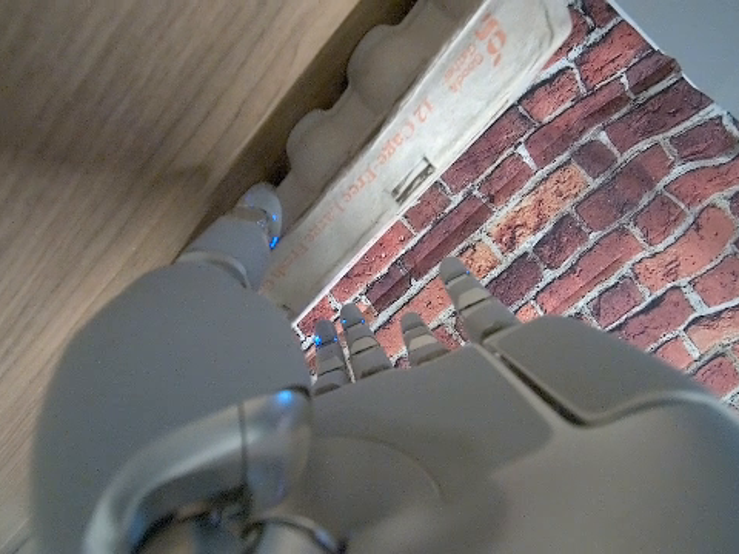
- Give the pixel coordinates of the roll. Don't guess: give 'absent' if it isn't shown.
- absent
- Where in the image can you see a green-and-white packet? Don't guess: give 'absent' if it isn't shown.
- absent
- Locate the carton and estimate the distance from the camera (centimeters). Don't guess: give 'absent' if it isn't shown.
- column 433, row 114, 14.9 centimeters
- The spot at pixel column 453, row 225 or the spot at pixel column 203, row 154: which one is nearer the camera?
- the spot at pixel column 203, row 154
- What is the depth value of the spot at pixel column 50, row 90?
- 7.3 centimeters
